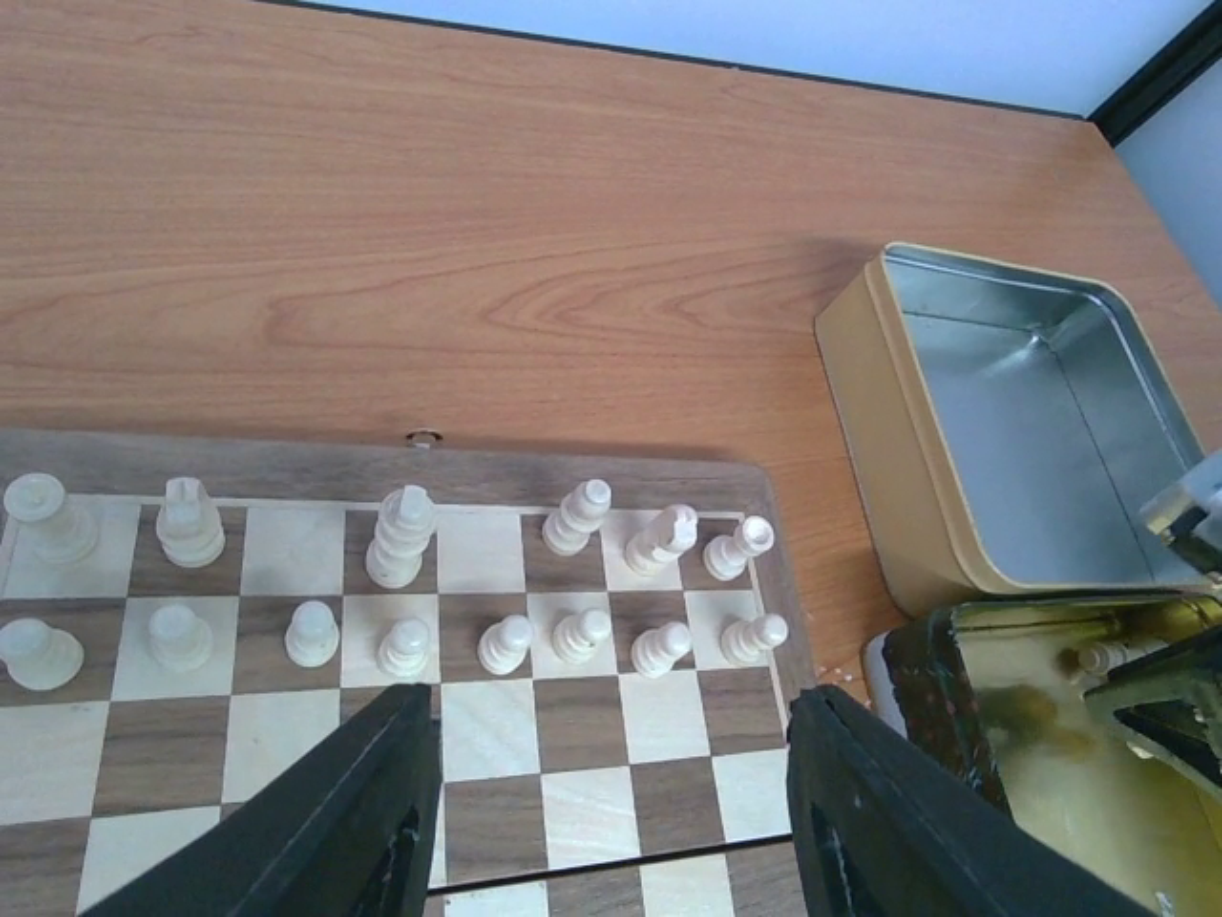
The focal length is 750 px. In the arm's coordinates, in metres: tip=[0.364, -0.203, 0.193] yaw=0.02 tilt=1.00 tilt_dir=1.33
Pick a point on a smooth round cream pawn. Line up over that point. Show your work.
Smooth round cream pawn: at (44, 658)
Going straight down, the gripper lands at: (418, 822)
Gap right in the picture ≈ -0.106 m
Gap up in the picture ≈ 0.034 m
Picture right, in the arm's axes = (cos(yaw), sin(yaw)) = (cos(0.02), sin(0.02)) = (1.000, 0.020)
Picture up, in the arm's axes = (-sin(yaw), cos(yaw)) = (-0.020, 1.000)
Move = gap right × picture right + gap up × picture up = -0.106 × (1.000, 0.020) + 0.034 × (-0.020, 1.000) = (-0.107, 0.032) m
Goal = tip + move = (0.364, -0.203) + (-0.107, 0.032) = (0.257, -0.171) m
Distance to move = √((-0.107)² + 0.032²) = 0.112 m
Lined up already (within 0.02 m)? 0.112 ≥ 0.02, so no
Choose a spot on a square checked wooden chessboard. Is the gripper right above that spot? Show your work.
Square checked wooden chessboard: at (587, 765)
Going straight down, the gripper lands at: (418, 822)
Gap right in the picture ≈ 0.048 m
Gap up in the picture ≈ 0.017 m
Picture right, in the arm's axes = (cos(yaw), sin(yaw)) = (cos(0.02), sin(0.02)) = (1.000, 0.020)
Picture up, in the arm's axes = (-sin(yaw), cos(yaw)) = (-0.020, 1.000)
Move = gap right × picture right + gap up × picture up = 0.048 × (1.000, 0.020) + 0.017 × (-0.020, 1.000) = (0.048, 0.018) m
Goal = tip + move = (0.364, -0.203) + (0.048, 0.018) = (0.412, -0.185) m
Distance to move = √(0.048² + 0.018²) = 0.051 m
Lined up (within 0.02 m)? 0.051 ≥ 0.02, so no
